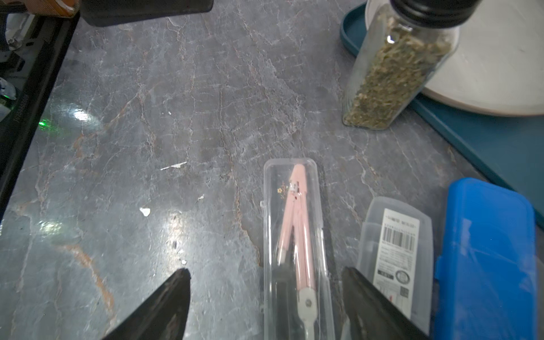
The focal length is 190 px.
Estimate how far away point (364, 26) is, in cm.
22.3
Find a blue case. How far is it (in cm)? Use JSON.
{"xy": [486, 266], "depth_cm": 12.8}
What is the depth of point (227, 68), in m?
0.221
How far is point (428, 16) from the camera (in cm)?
9.6
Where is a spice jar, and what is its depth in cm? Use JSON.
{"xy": [412, 34], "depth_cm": 10.5}
